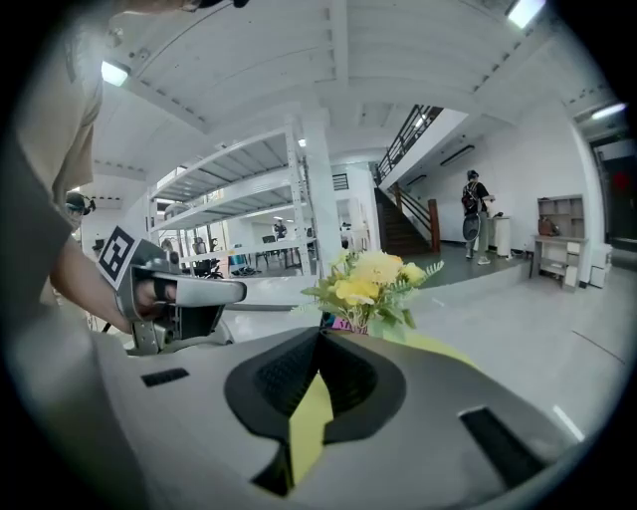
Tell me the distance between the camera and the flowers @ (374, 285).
0.21 metres
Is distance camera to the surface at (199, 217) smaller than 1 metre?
no
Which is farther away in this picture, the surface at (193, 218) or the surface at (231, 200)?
the surface at (193, 218)
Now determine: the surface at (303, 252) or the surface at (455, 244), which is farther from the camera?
the surface at (455, 244)
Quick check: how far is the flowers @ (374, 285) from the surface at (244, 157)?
1.57 metres
